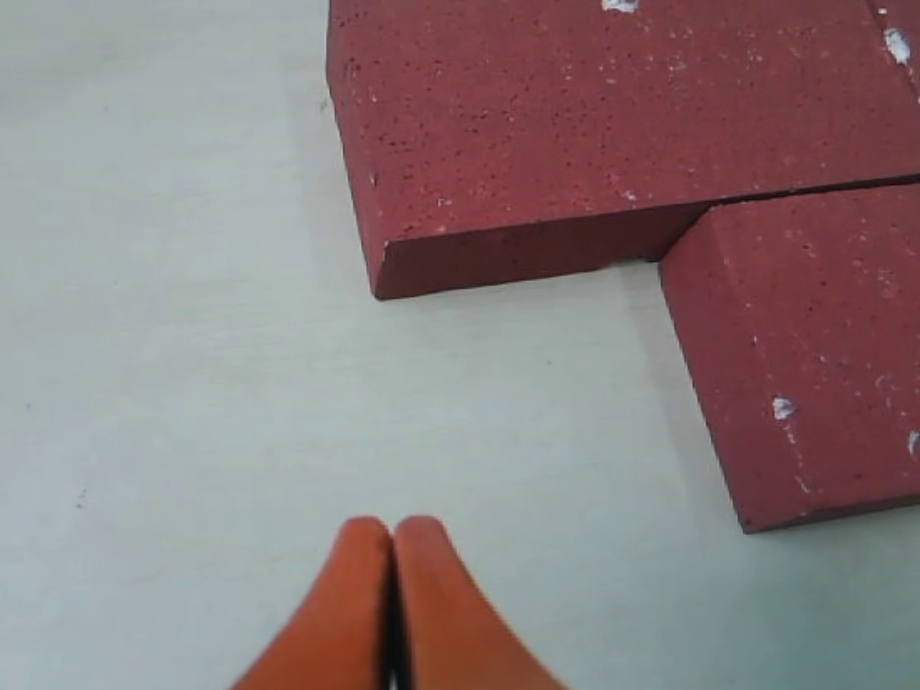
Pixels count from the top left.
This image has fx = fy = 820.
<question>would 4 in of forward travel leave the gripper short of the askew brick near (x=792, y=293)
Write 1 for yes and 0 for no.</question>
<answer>1</answer>
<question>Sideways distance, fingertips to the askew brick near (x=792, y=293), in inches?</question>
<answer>5.9 in to the right.</answer>
